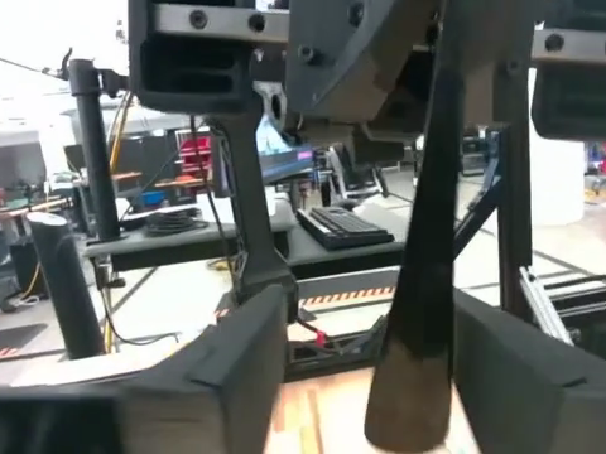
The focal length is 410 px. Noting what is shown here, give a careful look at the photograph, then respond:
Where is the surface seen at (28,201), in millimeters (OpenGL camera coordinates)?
(-2696, 253, -4147)

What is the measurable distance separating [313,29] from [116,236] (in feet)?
3.080

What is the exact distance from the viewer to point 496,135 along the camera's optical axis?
1.724 ft

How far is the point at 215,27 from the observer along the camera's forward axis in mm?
142

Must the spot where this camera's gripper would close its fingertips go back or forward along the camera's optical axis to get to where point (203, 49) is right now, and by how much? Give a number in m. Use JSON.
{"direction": "forward", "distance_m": 0.046}

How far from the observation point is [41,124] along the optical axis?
14.398 feet

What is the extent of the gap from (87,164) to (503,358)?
994 mm

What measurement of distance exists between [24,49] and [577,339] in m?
4.664

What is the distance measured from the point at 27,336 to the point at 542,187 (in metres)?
4.434

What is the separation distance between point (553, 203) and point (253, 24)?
13.883ft

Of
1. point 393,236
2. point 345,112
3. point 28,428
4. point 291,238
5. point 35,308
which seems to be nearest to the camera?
point 28,428

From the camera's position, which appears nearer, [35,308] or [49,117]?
[35,308]

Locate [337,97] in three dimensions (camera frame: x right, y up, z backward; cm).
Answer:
(1.0, 3.8, -12.0)

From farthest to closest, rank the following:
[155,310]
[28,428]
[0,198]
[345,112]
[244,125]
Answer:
1. [0,198]
2. [155,310]
3. [244,125]
4. [345,112]
5. [28,428]

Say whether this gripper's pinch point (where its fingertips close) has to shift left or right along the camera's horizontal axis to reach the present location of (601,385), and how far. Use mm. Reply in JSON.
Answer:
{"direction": "right", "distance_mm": 26}

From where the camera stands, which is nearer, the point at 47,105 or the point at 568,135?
the point at 568,135

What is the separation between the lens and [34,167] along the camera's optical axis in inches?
172.71

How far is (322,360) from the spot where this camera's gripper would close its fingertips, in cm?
47.7

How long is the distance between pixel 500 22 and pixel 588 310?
652 millimetres

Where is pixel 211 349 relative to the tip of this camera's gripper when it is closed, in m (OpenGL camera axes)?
(-0.032, -0.001, 0.039)

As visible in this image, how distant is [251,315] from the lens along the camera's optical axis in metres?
0.085

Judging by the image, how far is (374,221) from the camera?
3.570 ft

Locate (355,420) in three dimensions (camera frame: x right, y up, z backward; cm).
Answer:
(6.0, -22.0, -45.7)

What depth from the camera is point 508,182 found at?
0.529 metres

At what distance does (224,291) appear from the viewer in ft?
11.281

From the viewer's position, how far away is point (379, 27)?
0.090m

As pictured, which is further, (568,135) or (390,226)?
(390,226)
